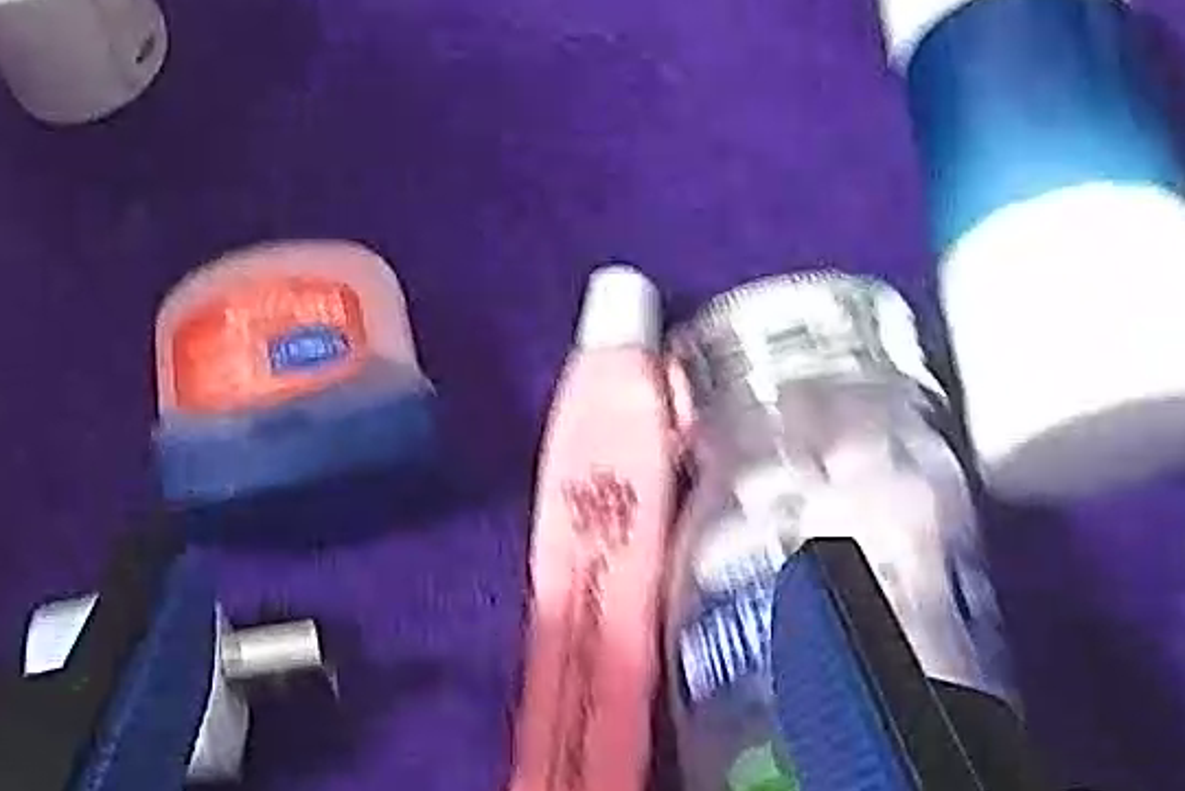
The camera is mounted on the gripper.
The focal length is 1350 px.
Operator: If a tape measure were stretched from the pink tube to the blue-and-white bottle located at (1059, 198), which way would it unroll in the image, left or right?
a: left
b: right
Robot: b
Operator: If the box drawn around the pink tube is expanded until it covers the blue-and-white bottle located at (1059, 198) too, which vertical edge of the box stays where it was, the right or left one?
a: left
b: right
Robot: a
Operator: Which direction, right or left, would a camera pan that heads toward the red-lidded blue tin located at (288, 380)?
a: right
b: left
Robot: b
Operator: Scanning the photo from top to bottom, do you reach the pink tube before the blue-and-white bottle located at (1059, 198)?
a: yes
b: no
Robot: b
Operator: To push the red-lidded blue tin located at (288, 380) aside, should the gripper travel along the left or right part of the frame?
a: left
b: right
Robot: a
